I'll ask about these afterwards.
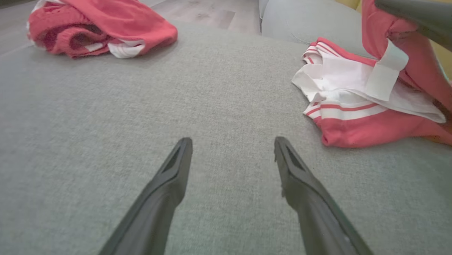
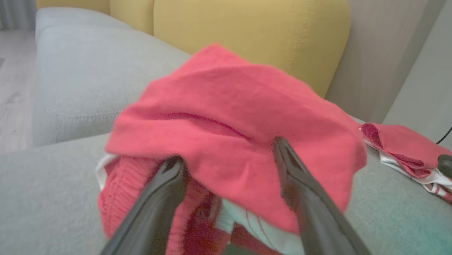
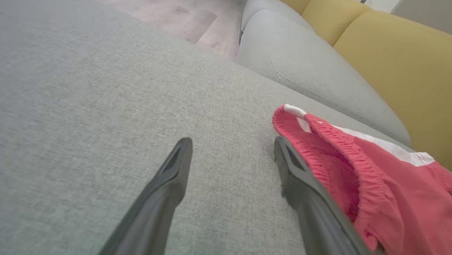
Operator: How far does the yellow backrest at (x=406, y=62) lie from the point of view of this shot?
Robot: That's 81 cm.
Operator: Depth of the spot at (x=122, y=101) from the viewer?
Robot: Maybe 17 cm.
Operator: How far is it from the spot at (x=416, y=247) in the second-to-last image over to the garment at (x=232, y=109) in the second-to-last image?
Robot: ~24 cm
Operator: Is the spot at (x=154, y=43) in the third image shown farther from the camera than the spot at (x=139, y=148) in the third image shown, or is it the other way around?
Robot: It's the spot at (x=154, y=43) in the third image shown.
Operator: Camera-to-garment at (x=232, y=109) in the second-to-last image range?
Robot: Close to 10 cm.
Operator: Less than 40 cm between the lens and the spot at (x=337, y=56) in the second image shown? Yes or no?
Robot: no
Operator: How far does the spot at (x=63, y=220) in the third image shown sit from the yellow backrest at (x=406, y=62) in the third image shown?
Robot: Estimated: 113 cm.
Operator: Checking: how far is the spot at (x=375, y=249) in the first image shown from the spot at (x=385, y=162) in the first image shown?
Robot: ~8 cm
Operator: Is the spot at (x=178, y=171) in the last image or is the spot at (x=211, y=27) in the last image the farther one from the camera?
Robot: The spot at (x=211, y=27) in the last image is farther.
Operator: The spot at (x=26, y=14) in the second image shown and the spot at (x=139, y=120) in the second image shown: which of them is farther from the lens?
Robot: The spot at (x=26, y=14) in the second image shown sits farther back.
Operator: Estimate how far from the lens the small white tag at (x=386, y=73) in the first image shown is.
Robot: It's 19 cm away.
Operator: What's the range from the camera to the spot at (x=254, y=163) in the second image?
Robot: About 10 cm from the camera.
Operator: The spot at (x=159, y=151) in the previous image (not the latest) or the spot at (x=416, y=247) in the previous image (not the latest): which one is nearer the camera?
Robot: The spot at (x=159, y=151) in the previous image (not the latest) sits closer.
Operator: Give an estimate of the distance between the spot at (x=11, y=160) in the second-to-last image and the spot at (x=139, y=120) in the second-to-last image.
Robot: My estimate is 21 cm.
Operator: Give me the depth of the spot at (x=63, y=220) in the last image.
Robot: It's about 10 cm away.
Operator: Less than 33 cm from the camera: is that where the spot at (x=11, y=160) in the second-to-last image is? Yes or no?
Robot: yes
